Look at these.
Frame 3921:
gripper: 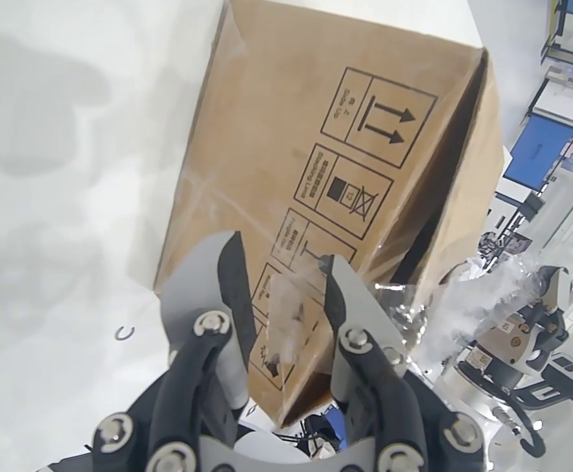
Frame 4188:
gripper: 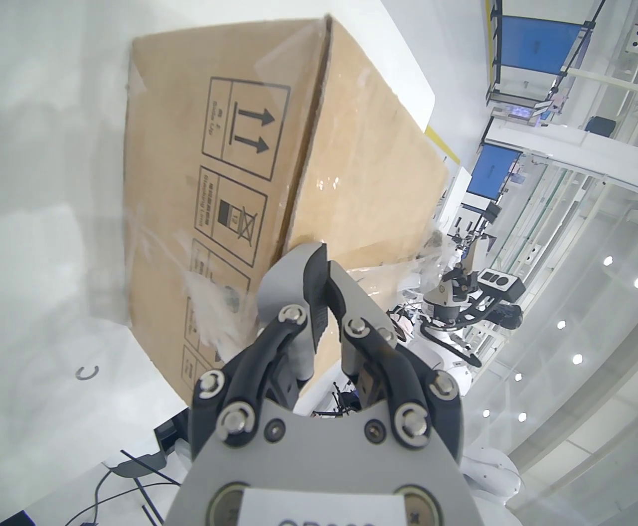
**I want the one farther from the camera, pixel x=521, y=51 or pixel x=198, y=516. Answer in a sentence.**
Of pixel x=521, y=51 and pixel x=198, y=516, the camera is farther from pixel x=521, y=51.

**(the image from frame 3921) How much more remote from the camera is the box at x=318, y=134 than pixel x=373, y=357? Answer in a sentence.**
Compared with pixel x=373, y=357, the box at x=318, y=134 is farther from the lens by 88 millimetres.

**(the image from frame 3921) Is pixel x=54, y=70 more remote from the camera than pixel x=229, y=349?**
Yes.

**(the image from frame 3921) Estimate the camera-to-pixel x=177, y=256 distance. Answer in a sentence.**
Measured from the camera, pixel x=177, y=256 is 251 millimetres away.

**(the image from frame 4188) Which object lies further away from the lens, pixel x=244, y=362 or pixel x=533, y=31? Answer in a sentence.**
Of pixel x=244, y=362 and pixel x=533, y=31, the one with the larger depth is pixel x=533, y=31.

